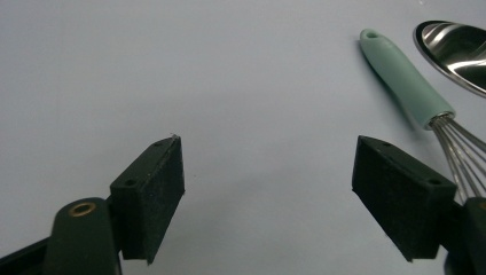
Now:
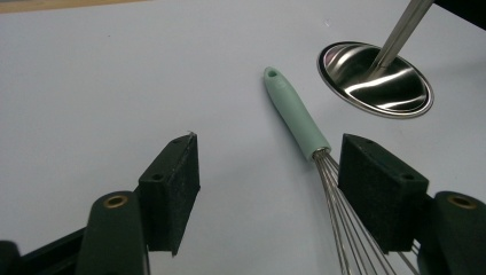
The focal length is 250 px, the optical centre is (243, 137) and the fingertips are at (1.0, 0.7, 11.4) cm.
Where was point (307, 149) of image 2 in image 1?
[422, 115]
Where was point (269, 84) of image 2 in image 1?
[369, 45]
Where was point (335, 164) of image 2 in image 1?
[463, 131]
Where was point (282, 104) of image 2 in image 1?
[386, 66]
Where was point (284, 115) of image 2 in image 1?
[388, 78]
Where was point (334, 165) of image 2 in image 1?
[461, 132]
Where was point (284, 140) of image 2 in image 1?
[387, 105]
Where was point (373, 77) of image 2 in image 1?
[483, 56]
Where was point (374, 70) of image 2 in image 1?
[485, 49]
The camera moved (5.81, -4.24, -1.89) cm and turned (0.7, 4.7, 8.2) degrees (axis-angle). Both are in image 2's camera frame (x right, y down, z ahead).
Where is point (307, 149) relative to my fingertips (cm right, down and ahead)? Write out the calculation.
In image 1: (422, 115)
Lens distortion: small
Without the rotation = (422, 115) rotated by (-0.7, -4.7, -8.2) degrees = (388, 97)
Shift in x = 388 - 307 = 81 px
Pixels from centre = 388 - 243 = 145 px
Depth = (focal length · move right - pixels from centre · move ahead) / shift = (250 · 5.81 - 145 · (-1.89)) / 81 = (1452.5 - (-274.05)) / 81 = 1726.55 / 81 = 21.3 cm
Right of the camera = (x - centre x) · depth / focal length = (307 - 243) · 21.3 / 250 = 5.5 cm
Down from the camera = (y - centre y) · depth / focal length = (149 - 137) · 21.3 / 250 = 1.0 cm
Offset = (right, down, depth) - fingertips = (5.5, 1.0, 21.3) - (1.0, 0.7, 11.4) = (4.5, 0.3, 9.9) cm
Would the fingertips close on that exact spot? no
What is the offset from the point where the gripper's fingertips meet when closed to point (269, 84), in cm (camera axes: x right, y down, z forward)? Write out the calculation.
In image 1: (369, 45)
Lens distortion: small
Without the rotation = (369, 45) rotated by (-0.7, -4.7, -8.2) degrees = (330, 37)
Shift in x = 330 - 269 = 61 px
Pixels from centre = 330 - 243 = 87 px
Depth = (focal length · move right - pixels from centre · move ahead) / shift = (250 · 5.81 - 87 · (-1.89)) / 61 = (1452.5 - (-164.43)) / 61 = 1616.93 / 61 = 26.5 cm
Right of the camera = (x - centre x) · depth / focal length = (269 - 243) · 26.5 / 250 = 2.8 cm
Down from the camera = (y - centre y) · depth / focal length = (84 - 137) · 26.5 / 250 = -5.6 cm
Offset = (right, down, depth) - fingertips = (2.8, -5.6, 26.5) - (1.0, 0.7, 11.4) = (1.8, -6.3, 15.1) cm
Would the fingertips close on that exact spot? no
